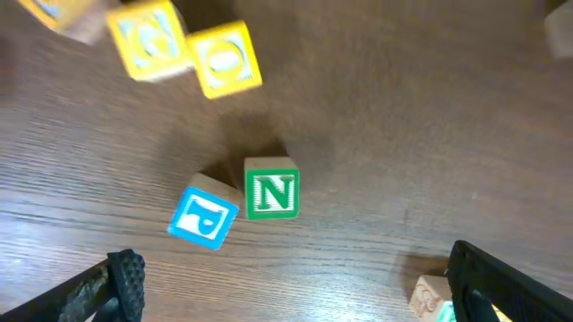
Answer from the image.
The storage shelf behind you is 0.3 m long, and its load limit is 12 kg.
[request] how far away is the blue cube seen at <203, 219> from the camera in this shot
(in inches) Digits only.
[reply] 6.4
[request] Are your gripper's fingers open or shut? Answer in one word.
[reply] Open
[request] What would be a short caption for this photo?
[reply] Colourful letter blocks on wood
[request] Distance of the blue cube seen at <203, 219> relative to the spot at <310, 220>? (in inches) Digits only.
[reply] 3.0
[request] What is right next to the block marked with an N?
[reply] A block with a blue face is right next to it.
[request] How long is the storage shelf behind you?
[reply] The storage shelf is 0.3 m long.
